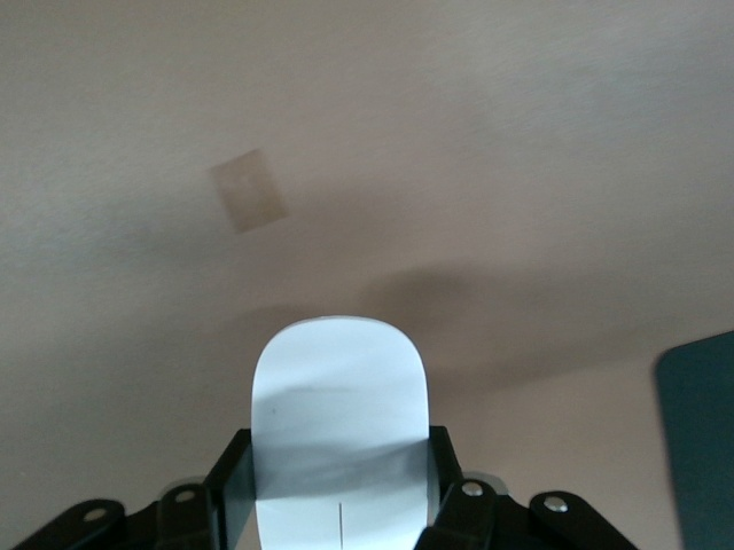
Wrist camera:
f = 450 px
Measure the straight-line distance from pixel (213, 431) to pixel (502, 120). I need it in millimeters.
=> 197 millimeters
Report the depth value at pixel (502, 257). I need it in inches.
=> Somewhere near 7.8 inches.
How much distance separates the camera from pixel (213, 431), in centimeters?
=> 21.9 centimeters, roughly.
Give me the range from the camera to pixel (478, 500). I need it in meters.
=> I'd say 0.109 meters.
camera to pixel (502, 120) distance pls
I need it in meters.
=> Looks like 0.183 meters.
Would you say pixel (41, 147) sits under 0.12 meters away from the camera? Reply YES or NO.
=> NO
